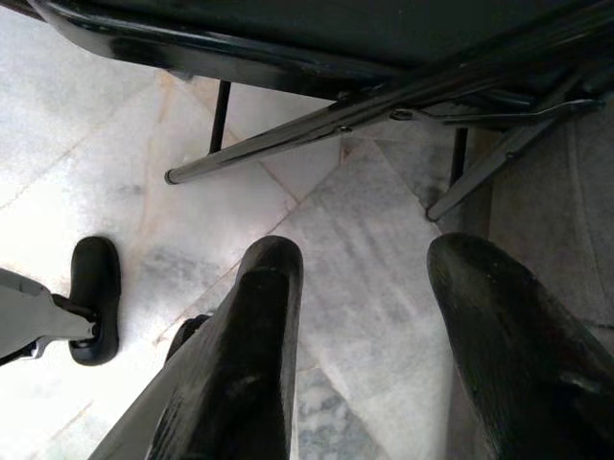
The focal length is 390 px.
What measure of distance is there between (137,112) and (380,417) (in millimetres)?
647

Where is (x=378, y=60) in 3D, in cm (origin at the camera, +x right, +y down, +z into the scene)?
(4.3, -10.1, 23.6)

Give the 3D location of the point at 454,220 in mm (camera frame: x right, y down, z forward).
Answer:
(253, -10, 667)

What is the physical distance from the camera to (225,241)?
640 mm

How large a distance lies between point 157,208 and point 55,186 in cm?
16.7

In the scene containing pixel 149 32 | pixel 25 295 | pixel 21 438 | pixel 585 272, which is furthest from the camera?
pixel 21 438

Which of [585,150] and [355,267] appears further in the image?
[355,267]

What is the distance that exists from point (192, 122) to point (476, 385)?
2.086 ft

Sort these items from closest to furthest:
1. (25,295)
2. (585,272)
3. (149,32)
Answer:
(149,32) → (585,272) → (25,295)

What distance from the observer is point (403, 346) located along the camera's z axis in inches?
25.94

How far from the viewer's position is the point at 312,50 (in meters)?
0.23

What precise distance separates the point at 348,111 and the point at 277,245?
0.560 ft

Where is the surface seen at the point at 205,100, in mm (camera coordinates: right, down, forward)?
(-168, -210, 640)

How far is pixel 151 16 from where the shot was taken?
0.21 metres

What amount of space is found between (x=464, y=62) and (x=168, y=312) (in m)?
0.58

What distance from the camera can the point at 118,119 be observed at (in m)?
0.62

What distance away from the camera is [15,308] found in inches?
15.40

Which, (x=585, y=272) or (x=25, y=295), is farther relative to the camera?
(x=25, y=295)

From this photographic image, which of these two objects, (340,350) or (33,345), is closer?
(33,345)

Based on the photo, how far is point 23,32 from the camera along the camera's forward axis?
0.61 m

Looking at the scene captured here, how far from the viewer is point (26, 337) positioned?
0.42m

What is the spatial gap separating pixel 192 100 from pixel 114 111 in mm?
124

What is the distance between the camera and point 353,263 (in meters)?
0.66
